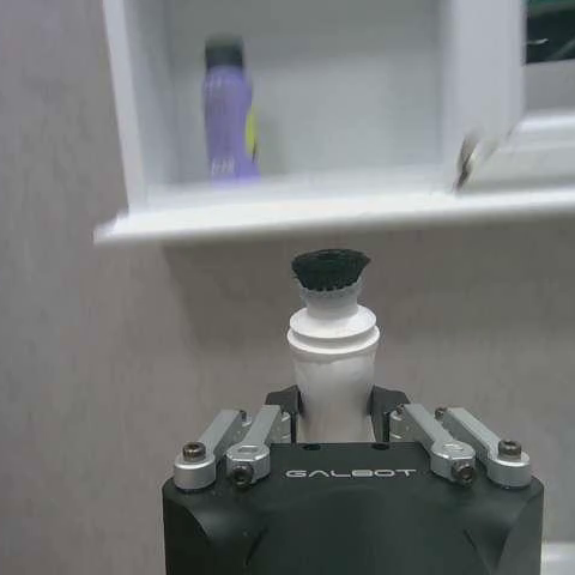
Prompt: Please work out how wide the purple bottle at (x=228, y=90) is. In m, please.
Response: I'd say 0.038 metres.

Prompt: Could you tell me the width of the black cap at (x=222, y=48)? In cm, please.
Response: I'd estimate 3.0 centimetres.

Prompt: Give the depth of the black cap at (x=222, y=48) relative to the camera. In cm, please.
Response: Approximately 37.8 centimetres.

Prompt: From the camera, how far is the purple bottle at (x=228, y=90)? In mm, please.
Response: Close to 379 millimetres.

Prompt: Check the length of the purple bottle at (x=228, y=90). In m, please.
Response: around 0.115 metres

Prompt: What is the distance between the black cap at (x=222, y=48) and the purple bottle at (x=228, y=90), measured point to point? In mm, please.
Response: I get 34 millimetres.

